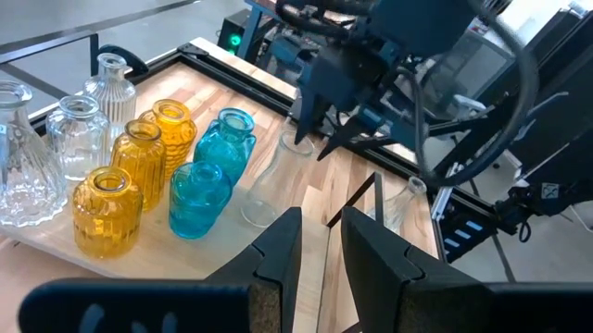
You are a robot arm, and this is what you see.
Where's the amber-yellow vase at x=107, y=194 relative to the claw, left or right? left
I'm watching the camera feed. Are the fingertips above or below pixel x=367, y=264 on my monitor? above
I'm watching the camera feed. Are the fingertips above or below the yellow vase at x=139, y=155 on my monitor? below
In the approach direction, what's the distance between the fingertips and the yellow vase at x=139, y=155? 20.5 cm
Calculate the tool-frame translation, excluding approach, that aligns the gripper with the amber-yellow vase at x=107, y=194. 18.4 cm left / 5.9 cm down
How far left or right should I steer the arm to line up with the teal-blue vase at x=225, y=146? 10.1 cm left
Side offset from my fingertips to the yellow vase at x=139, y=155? 17.9 cm left
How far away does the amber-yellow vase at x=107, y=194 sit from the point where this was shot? 27.0 cm
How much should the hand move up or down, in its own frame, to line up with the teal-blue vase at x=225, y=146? 4.4 cm down
